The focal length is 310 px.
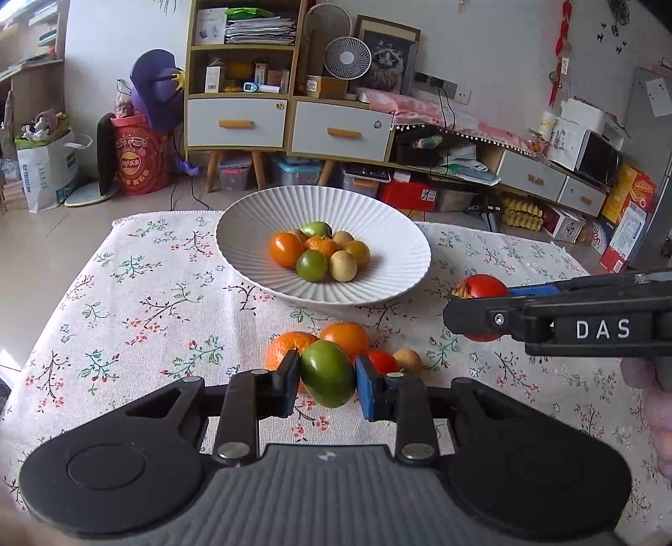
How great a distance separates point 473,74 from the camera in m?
1.112

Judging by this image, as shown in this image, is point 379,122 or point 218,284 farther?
point 379,122

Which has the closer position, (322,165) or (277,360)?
(277,360)

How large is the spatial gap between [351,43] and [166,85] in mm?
699

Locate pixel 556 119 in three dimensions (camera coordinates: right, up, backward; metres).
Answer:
(1.259, 0.918, -1.180)

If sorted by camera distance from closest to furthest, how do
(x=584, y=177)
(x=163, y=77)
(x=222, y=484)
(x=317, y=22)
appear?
(x=222, y=484)
(x=163, y=77)
(x=317, y=22)
(x=584, y=177)

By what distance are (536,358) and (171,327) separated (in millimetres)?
338

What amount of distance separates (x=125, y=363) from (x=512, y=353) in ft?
1.095

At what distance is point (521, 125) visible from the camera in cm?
125.5

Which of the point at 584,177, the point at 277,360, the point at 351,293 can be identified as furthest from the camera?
the point at 584,177

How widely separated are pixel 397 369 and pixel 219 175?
1.144 meters

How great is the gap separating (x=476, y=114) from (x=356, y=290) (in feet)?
4.878

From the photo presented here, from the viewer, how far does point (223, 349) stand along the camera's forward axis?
0.733 ft

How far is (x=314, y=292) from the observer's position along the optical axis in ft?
0.804

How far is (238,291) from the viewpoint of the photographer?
10.60 inches

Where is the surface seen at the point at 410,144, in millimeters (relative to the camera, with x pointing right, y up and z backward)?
(315, 543, -1071)

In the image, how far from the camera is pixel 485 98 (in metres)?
1.190

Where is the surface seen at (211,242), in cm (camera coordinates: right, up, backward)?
(-12.8, 4.9, -32.7)

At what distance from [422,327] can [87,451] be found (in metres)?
0.259

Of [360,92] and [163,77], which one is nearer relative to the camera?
[163,77]

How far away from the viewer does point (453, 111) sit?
3.441ft

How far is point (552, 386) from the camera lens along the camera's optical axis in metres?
0.230

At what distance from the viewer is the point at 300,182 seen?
1183 millimetres
